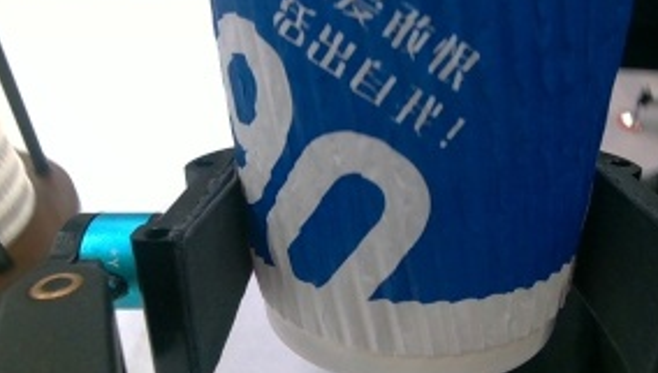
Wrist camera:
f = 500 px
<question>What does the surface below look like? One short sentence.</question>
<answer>It is a plain, pale, whitish surface.</answer>
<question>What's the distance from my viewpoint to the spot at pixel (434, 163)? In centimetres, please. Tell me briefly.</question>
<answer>The spot at pixel (434, 163) sits about 7 cm away.</answer>
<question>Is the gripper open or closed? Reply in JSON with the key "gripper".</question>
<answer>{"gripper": "open"}</answer>
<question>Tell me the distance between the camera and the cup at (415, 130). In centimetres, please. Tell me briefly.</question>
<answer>Somewhere near 7 cm.</answer>
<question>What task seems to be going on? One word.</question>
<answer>Grasping</answer>
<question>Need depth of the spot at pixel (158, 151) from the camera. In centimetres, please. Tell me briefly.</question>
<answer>About 32 cm.</answer>
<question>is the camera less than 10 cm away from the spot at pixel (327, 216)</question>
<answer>yes</answer>
